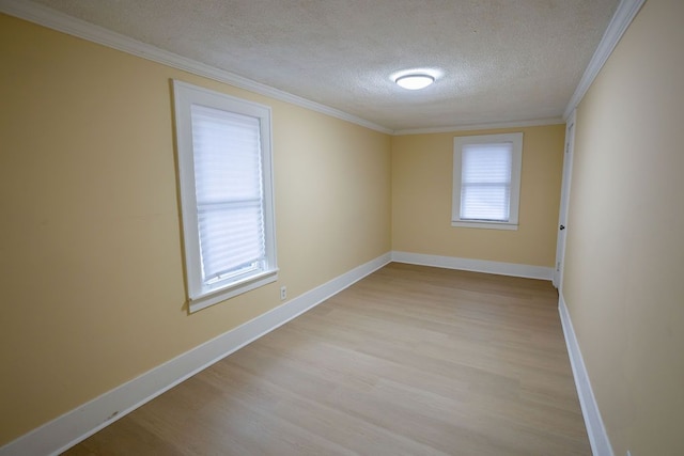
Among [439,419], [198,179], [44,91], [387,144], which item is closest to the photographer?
[44,91]

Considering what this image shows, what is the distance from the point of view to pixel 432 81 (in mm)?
2777

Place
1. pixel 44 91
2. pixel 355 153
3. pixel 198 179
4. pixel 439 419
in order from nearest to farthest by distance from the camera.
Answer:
pixel 44 91 < pixel 439 419 < pixel 198 179 < pixel 355 153

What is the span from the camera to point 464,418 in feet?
6.78

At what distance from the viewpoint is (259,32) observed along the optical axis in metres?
1.92

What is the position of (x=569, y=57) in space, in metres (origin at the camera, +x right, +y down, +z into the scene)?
(1.58, -1.19, 2.29)

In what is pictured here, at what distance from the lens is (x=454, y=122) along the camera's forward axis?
4859mm

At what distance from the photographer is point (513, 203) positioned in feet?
16.1

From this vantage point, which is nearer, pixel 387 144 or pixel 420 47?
pixel 420 47

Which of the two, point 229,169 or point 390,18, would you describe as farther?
point 229,169

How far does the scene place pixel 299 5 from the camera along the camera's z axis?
5.34ft

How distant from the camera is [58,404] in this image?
1.83 meters

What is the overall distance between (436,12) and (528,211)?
3.99 m

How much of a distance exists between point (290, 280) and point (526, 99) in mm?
3183

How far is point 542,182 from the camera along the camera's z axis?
4695 mm

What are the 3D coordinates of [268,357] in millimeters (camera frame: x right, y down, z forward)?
(-622, 1098, 2793)

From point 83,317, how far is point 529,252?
17.2 feet

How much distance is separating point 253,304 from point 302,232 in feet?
3.22

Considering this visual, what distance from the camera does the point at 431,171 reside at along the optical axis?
5457 mm

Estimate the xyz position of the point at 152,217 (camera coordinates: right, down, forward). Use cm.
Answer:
(-129, -7, 224)

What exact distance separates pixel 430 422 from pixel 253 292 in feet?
6.00

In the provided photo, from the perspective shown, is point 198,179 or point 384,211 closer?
point 198,179

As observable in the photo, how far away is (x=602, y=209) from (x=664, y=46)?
1.07 m
